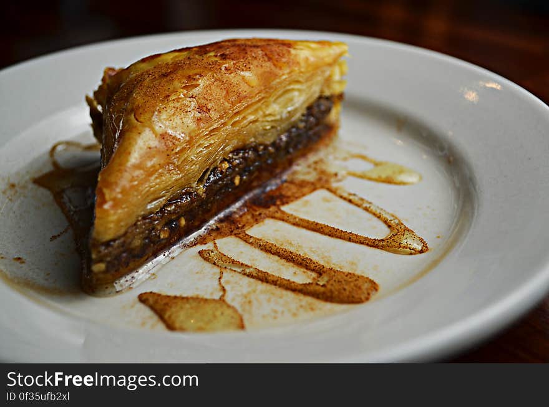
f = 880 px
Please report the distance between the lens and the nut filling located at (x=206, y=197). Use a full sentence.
The range from the camera to the nut filling located at (x=206, y=197) is 217 mm.
